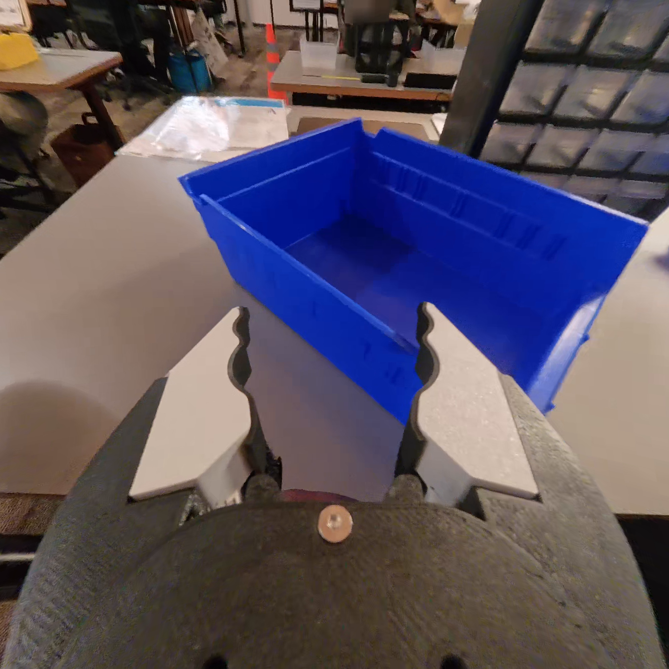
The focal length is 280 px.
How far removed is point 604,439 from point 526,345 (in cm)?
8.7

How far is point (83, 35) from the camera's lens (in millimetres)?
2909

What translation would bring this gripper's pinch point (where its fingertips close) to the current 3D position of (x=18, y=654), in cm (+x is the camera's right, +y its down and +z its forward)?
(-4.5, 6.2, -11.2)

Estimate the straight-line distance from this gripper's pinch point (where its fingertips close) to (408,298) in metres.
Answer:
0.15

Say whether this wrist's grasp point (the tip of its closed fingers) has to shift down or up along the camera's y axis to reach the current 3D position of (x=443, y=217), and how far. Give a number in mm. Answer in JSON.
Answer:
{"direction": "up", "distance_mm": 105}

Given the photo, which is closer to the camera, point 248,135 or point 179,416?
point 179,416

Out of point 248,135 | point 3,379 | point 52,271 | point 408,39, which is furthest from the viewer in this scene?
point 408,39

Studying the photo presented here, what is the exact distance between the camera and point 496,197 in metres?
0.25

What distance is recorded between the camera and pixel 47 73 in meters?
1.53

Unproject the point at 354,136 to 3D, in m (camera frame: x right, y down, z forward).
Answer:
(0.022, -0.220, 0.311)

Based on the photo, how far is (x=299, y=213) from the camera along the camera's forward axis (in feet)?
1.03

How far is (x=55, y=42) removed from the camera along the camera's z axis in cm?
323.2

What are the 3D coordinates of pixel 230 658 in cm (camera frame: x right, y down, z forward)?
(-1.4, 4.3, 3.7)

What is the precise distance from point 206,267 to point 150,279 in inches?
2.19

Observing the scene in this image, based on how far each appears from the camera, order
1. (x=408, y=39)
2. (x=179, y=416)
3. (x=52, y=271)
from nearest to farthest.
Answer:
(x=179, y=416) → (x=52, y=271) → (x=408, y=39)

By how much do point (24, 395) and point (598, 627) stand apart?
324 millimetres

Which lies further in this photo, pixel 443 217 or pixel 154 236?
pixel 154 236

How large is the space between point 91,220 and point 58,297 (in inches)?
5.20

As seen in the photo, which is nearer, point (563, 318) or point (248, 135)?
point (563, 318)

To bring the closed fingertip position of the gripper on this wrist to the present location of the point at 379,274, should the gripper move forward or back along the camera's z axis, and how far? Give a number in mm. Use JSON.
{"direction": "forward", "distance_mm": 154}

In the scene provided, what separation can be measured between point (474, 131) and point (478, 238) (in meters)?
0.13

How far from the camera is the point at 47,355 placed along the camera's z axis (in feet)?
0.77

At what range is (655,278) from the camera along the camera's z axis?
1.066 feet

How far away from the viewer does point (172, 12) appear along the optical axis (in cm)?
318.9

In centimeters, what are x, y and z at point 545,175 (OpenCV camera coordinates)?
(25.6, -19.2, 34.0)

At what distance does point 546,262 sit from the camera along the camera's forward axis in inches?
9.84

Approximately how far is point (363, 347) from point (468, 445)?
0.356 ft
